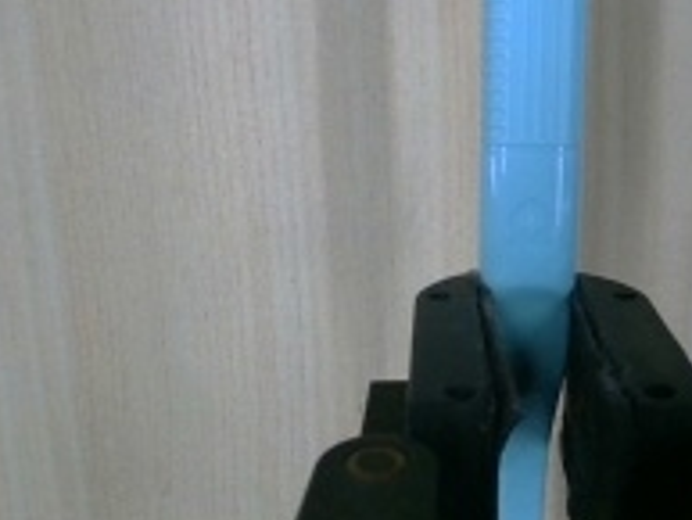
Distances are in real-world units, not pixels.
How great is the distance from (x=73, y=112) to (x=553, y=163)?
11.8 cm

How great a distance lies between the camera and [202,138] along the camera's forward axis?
162mm

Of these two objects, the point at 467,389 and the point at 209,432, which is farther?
the point at 209,432

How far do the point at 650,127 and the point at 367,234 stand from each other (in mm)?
60

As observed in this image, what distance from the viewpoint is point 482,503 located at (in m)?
0.066

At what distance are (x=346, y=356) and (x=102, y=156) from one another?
0.064 metres

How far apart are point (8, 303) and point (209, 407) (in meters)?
0.047

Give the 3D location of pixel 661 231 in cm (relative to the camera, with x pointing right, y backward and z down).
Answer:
(6.3, -14.8, -0.6)

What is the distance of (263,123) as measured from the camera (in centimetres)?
15.9

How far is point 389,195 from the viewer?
157 mm

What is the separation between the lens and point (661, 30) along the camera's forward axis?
0.467 ft

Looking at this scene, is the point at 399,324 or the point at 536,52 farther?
the point at 399,324

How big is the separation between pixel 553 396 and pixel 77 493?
130 millimetres

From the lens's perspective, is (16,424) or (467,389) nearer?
(467,389)

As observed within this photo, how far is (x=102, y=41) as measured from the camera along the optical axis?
16.3cm

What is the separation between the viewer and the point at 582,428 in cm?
7.9

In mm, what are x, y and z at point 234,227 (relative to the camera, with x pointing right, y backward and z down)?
(-22, -164, -6)

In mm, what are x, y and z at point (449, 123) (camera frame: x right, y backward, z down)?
(21, -153, -27)

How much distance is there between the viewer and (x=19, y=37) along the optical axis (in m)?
0.166

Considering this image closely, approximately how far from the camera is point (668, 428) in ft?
0.215
